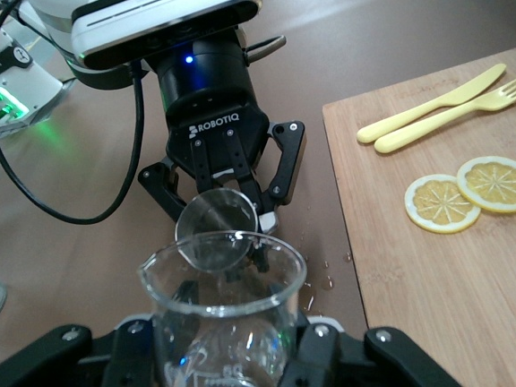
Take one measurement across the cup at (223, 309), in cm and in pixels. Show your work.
Real size: about 4.5 cm
Opposite edges: (153, 309), (297, 309)
Size in the image = 297 - 153 = 144 px
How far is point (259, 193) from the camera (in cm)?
22.0
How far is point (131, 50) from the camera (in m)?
0.195
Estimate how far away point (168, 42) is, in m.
0.200
